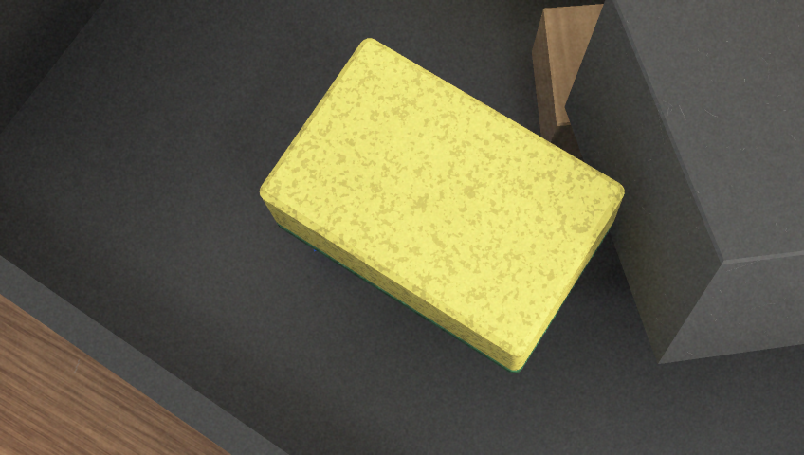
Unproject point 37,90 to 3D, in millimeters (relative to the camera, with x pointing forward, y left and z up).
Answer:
(499, 141, 53)

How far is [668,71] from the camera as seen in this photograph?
1.250ft

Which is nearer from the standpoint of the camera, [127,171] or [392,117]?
[392,117]

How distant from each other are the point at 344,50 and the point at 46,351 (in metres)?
0.160

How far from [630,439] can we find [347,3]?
0.653ft

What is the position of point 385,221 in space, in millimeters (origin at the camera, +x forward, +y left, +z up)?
(379, 5, 2)

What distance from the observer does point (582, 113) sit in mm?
429

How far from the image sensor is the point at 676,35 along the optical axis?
1.279ft

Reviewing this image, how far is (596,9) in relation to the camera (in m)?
0.460

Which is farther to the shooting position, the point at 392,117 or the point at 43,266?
the point at 43,266

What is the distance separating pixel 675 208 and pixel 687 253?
14 mm

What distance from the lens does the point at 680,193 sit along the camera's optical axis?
1.196 feet

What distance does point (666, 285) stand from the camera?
0.379 meters

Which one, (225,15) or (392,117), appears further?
(225,15)

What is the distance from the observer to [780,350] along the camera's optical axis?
0.476 metres

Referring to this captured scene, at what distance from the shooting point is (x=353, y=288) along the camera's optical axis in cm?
48.1

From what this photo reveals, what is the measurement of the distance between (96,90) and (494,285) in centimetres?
20.5
